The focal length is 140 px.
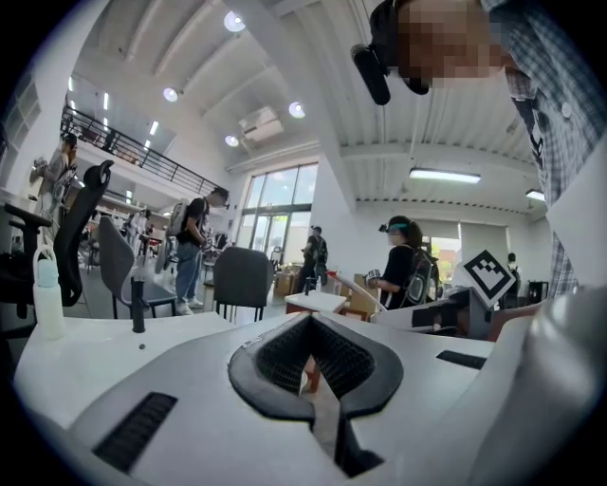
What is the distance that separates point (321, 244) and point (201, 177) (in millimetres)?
5377

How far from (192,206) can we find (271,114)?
4384mm

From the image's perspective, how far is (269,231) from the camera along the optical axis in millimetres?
5064

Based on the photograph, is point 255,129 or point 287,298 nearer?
point 287,298

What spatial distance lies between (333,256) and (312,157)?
11.487 ft

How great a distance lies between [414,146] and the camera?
1472 mm

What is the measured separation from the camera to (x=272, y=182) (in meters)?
5.483

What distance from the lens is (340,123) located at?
5.139 feet

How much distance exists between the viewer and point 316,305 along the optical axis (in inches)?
43.56

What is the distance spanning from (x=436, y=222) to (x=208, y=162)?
7872 mm

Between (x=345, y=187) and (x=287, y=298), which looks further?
(x=345, y=187)

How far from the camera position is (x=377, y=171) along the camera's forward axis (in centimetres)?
238.3

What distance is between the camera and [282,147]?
4.726m

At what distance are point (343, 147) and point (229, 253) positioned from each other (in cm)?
211.8

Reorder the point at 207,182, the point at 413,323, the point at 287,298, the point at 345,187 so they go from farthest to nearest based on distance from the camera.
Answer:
1. the point at 207,182
2. the point at 345,187
3. the point at 287,298
4. the point at 413,323

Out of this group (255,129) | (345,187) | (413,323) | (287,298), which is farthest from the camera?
(255,129)

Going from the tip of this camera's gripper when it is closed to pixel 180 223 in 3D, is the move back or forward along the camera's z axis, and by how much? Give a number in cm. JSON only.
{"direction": "forward", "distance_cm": 104.8}

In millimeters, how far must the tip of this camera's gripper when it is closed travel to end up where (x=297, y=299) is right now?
1161

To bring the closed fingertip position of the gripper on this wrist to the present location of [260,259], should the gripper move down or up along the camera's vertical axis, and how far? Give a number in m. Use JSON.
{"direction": "down", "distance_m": 0.074}

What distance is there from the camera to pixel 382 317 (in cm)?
14.9

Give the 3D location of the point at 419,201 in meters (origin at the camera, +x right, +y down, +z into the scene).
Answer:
(2.802, -0.982, 2.993)

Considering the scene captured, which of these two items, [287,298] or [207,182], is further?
[207,182]

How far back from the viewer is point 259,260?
0.942m

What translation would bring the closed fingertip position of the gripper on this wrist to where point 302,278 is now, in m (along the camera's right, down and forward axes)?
(-0.121, 0.730, 2.808)

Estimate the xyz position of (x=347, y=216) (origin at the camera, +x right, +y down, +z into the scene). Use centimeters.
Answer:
(107.0, -64.4, 373.1)

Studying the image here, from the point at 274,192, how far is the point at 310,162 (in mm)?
1755

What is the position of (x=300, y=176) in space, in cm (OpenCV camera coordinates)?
(-27.1, -238.6, 500.2)
